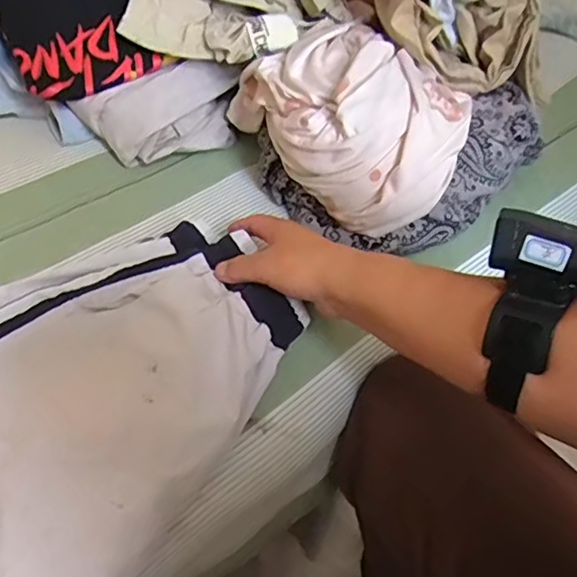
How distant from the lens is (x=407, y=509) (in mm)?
445

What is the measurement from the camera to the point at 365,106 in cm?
45.8

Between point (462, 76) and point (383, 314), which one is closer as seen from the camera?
point (383, 314)

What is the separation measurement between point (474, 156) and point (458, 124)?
0.04m

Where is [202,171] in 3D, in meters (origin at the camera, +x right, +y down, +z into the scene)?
(-0.090, -0.122, 0.621)

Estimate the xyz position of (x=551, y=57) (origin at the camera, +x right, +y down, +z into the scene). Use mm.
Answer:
(380, -334, 856)

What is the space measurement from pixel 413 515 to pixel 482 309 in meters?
0.18

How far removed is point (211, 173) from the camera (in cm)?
62.5

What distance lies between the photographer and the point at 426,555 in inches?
17.30

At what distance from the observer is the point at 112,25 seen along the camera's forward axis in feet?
1.94

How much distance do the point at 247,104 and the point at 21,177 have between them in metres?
0.23

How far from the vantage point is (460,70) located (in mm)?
534

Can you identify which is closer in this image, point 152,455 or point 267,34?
point 152,455

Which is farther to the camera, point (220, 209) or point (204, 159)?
point (204, 159)

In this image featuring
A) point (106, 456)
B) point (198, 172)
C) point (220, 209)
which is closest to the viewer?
point (106, 456)

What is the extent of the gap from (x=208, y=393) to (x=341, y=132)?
0.736ft

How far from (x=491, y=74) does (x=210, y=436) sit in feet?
1.34

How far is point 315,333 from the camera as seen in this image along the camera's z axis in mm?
491

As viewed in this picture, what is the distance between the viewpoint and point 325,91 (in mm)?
493

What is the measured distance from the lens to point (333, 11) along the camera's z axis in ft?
1.91

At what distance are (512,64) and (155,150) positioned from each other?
1.159ft

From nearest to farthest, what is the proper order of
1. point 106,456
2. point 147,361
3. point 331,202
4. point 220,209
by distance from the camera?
point 106,456
point 147,361
point 331,202
point 220,209

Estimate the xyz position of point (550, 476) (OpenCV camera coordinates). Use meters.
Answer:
(0.195, 0.140, 0.441)
